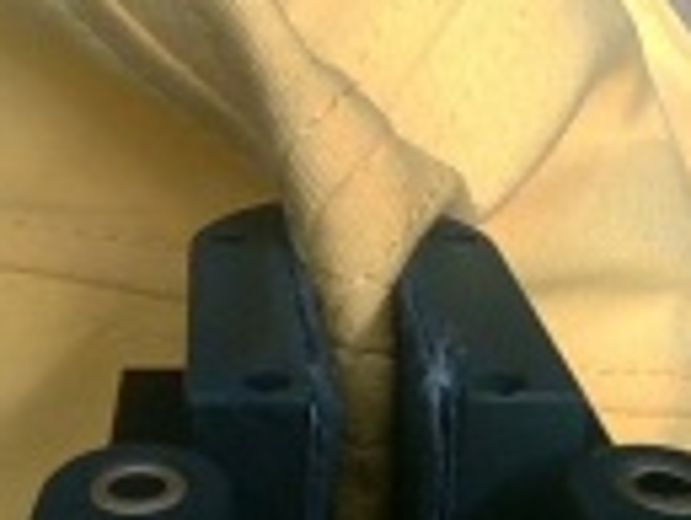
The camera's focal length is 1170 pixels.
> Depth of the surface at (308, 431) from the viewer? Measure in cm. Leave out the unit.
8.0
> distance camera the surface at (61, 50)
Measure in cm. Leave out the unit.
11.9
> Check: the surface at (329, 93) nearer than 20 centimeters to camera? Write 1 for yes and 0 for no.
1
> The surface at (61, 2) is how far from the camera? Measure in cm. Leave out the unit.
11.2
